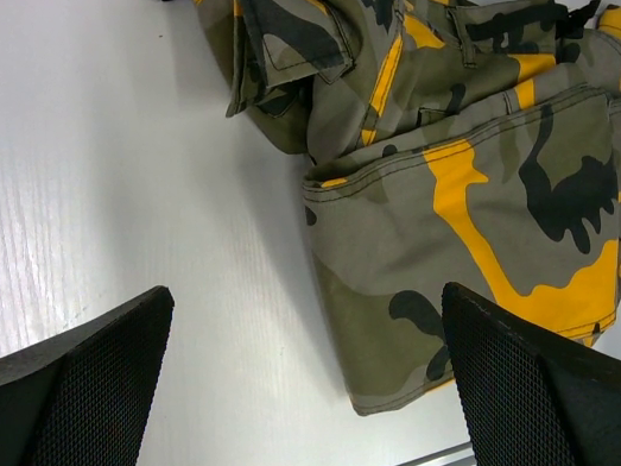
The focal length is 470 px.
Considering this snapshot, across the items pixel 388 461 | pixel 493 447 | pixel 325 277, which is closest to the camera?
pixel 493 447

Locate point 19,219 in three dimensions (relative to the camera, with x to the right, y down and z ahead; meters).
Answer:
(-0.175, -0.008, 0.277)

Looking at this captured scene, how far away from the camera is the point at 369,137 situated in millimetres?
302

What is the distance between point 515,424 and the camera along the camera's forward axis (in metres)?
0.10

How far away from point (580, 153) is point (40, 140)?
1.273 ft

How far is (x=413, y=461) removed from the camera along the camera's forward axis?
41.9cm

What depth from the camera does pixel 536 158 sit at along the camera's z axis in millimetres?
361

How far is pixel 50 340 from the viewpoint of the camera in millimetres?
98

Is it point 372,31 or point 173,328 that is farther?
point 173,328

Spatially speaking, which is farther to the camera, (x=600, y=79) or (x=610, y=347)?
(x=610, y=347)

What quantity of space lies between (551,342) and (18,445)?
98 mm

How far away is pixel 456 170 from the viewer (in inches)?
13.36

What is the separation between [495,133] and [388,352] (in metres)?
0.18

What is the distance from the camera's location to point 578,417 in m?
0.07

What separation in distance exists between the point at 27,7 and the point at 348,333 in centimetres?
28.4

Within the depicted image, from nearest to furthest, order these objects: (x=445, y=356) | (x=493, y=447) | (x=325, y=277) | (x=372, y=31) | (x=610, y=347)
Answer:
(x=493, y=447), (x=372, y=31), (x=325, y=277), (x=445, y=356), (x=610, y=347)

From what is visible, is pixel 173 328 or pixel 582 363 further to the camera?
pixel 173 328

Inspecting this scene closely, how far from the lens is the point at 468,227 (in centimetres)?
35.7

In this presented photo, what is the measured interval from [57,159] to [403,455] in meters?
0.36

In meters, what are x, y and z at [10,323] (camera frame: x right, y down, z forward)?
(-0.183, 0.055, 0.279)

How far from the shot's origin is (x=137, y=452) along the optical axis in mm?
120

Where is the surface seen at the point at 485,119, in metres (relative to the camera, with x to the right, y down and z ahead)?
(0.127, -0.083, 0.339)

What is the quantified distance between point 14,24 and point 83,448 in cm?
27.3
